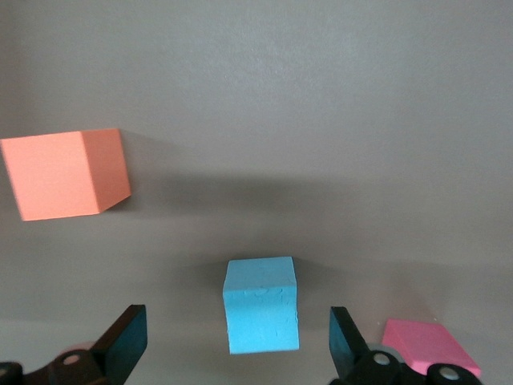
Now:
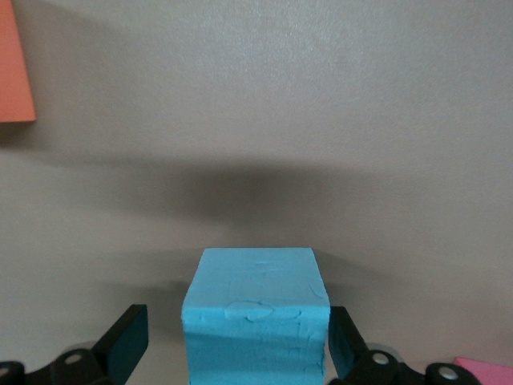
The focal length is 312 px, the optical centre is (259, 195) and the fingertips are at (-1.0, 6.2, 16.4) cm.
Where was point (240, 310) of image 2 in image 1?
[252, 290]
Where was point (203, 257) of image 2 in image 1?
[228, 266]
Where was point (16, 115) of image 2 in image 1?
[122, 195]
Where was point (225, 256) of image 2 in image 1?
[241, 264]
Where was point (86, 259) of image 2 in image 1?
[161, 272]
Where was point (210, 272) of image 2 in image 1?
[234, 273]
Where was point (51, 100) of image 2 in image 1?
[139, 184]
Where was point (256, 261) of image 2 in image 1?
[259, 266]
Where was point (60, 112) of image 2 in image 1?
[144, 189]
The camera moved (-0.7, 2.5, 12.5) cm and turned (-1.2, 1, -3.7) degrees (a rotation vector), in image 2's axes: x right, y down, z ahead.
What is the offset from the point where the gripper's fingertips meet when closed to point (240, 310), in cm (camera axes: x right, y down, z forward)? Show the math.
Match in image 1: (252, 290)
Lens distortion: small, but the shift is too small to rely on once the turn is undone
Depth by eye ≈ 12.2 cm
Right of the camera = (x − centre x) × depth / focal length = (240 − 259) × 12.2 / 312 = -0.7 cm
Down from the camera = (y − centre y) × depth / focal length = (310 − 195) × 12.2 / 312 = 4.5 cm
Offset = (right, down, depth) − fingertips = (-0.7, 4.5, 12.2) − (-1.0, 6.2, 16.4) = (0.3, -1.7, -4.2) cm
Would the fingertips close on that exact spot? no
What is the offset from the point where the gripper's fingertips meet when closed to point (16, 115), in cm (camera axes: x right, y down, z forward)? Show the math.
Match in image 1: (122, 195)
Lens distortion: small
With the camera's turn undone = (122, 195) rotated by (1.2, -1, 3.7) degrees = (116, 179)
Shift in x = 116 − 16 = 100 px
Pixels from centre = 116 − 259 = -143 px
Depth = (focal length × move right − pixels from centre × move ahead) / shift = (312 × (-0.7) − (-143) × 12.5) / 100 = (-218.4 − (-1787.5)) / 100 = 1569.1 / 100 = 15.7 cm
Right of the camera ≈ -12.4 cm
Down from the camera ≈ -4.1 cm
Offset = (right, down, depth) − fingertips = (-12.4, -4.1, 15.7) − (-1.0, 6.2, 16.4) = (-11.4, -10.3, -0.7) cm
Would the fingertips close on that exact spot? no
